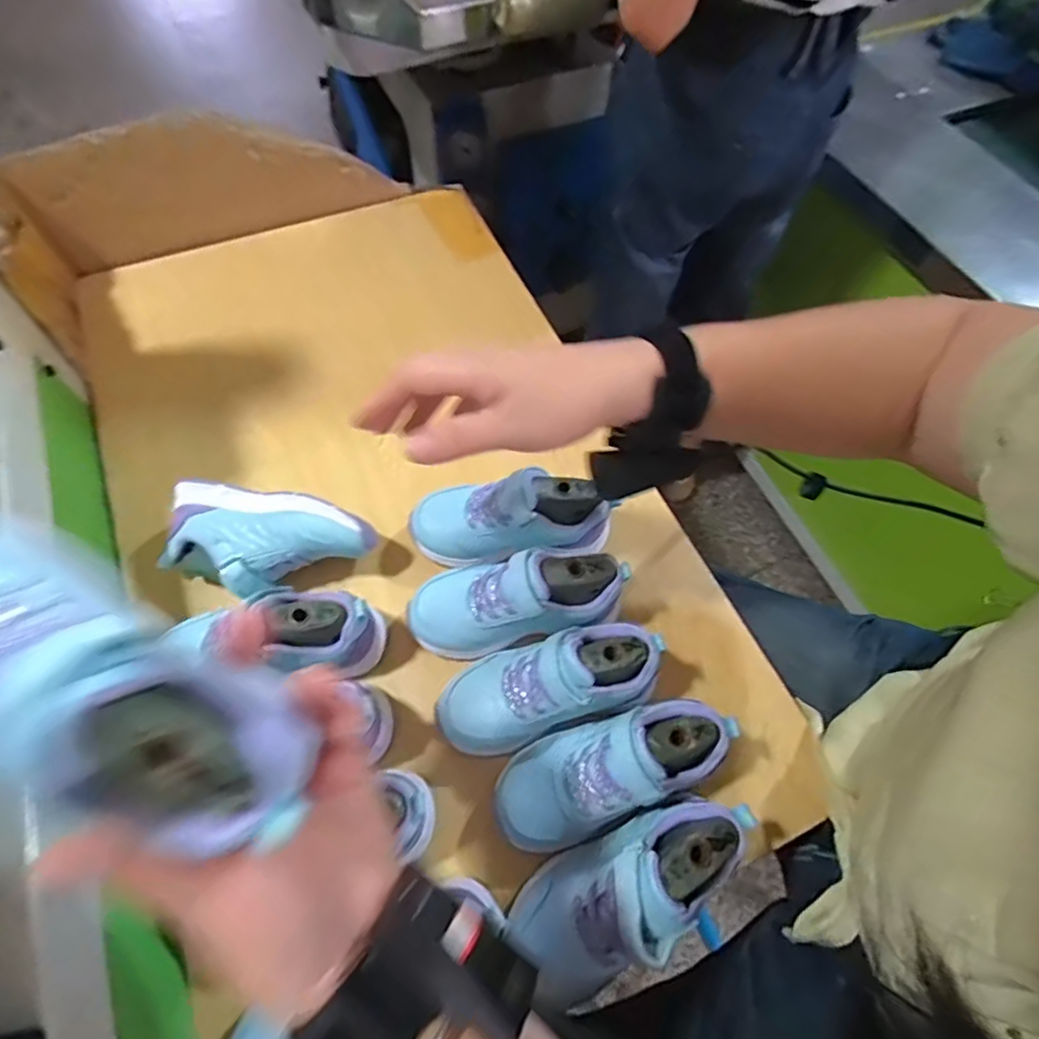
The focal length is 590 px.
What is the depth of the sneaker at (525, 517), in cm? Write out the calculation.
Edges: (410, 529), (616, 505)
True size across the line of sight ≈ 17.3 cm
Apparent size = √((616 − 410)² + (529 − 505)²) = 207 px
Depth = focal length × true size ÷ apparent size = 590 × 17.3 ÷ 207 = 49.3 cm
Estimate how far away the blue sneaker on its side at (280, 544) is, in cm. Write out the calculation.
Edges: (172, 517), (378, 542)
True size across the line of sight ≈ 17.1 cm
Apparent size = √((378 − 172)² + (542 − 517)²) = 208 px
Depth = focal length × true size ÷ apparent size = 590 × 17.1 ÷ 208 = 48.5 cm
